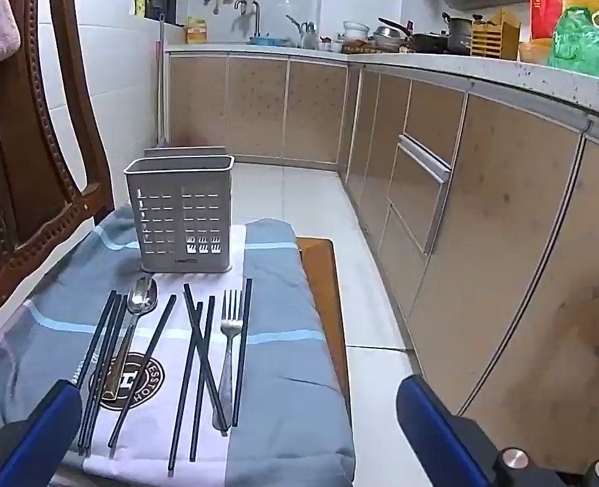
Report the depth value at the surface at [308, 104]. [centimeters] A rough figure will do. 228 centimeters
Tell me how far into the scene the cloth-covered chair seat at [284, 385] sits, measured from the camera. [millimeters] 348 millimeters
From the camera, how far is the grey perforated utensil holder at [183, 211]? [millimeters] 483 millimeters
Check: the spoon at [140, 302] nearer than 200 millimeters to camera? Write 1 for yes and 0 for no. 0
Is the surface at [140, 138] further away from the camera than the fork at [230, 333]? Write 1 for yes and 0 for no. 1
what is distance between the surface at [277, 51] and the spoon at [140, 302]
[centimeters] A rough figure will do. 209 centimeters
